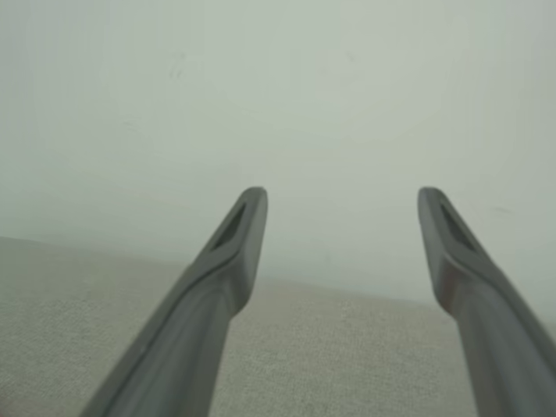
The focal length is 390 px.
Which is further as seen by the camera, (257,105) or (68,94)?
(68,94)

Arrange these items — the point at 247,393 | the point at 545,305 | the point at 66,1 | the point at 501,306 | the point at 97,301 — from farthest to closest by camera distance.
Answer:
the point at 66,1 → the point at 545,305 → the point at 97,301 → the point at 247,393 → the point at 501,306

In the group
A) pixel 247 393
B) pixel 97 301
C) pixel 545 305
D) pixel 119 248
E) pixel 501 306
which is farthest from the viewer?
pixel 119 248

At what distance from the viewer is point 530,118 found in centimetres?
49.3

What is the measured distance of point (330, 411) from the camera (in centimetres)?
30.6

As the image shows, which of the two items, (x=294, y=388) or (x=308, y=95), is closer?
(x=294, y=388)

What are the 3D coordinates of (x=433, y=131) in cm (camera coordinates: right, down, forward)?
(23.5, -11.8, 54.8)

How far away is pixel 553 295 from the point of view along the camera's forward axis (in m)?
0.56

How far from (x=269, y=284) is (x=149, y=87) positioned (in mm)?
423

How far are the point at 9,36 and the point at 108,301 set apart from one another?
613mm

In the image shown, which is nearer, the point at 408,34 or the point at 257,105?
the point at 408,34

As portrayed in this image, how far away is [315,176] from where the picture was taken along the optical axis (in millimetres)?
637

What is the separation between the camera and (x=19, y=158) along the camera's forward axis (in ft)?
2.82

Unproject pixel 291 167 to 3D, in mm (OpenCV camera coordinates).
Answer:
(23, -71, 647)

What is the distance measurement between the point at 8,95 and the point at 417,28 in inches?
31.19

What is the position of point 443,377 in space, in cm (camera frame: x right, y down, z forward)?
(14.8, 15.2, 33.3)

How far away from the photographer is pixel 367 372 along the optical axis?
344 millimetres

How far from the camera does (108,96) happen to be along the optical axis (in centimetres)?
72.9

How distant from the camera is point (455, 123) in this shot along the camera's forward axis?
1.748 feet

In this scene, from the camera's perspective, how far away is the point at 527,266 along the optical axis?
560 millimetres

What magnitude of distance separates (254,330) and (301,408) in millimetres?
110

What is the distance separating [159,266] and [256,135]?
0.834 ft

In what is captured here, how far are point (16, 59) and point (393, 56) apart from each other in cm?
71.4
